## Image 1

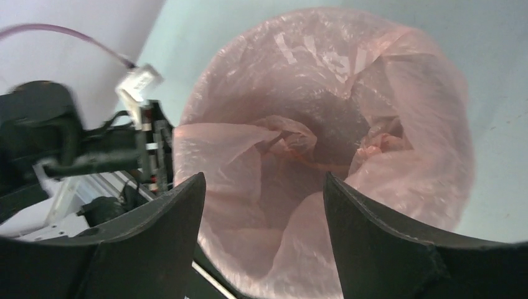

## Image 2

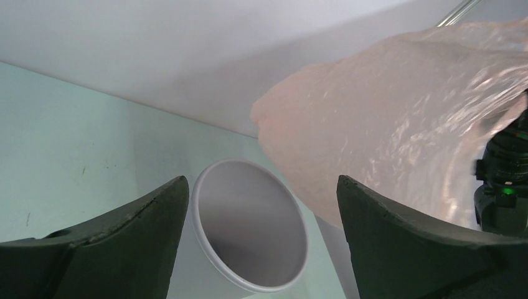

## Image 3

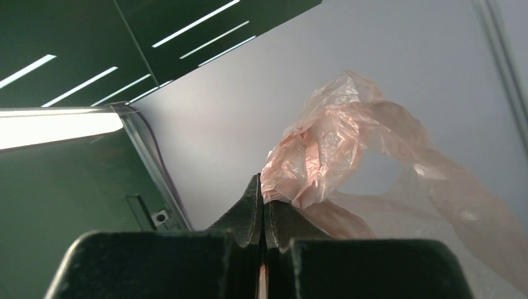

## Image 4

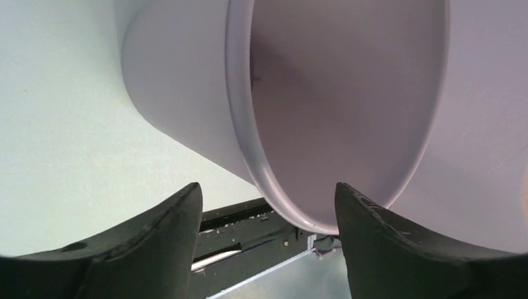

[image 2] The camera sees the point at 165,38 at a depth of 0.69m.
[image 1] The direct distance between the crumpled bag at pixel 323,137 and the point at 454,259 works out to 0.34m.
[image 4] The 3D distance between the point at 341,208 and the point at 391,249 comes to 0.06m.
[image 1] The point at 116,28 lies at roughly 0.66m from the camera.
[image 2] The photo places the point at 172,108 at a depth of 0.87m.
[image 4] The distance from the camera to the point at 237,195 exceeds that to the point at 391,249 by 0.42m.
